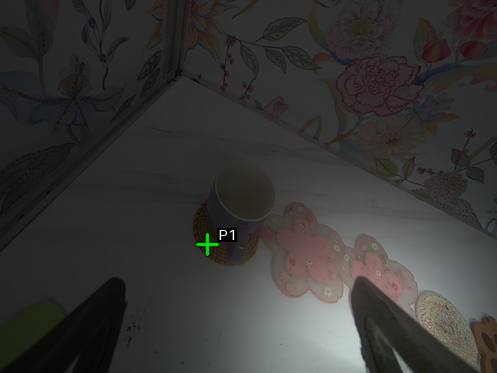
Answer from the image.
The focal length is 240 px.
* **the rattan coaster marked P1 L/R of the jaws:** Left
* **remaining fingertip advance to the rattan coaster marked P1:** 19.2 cm
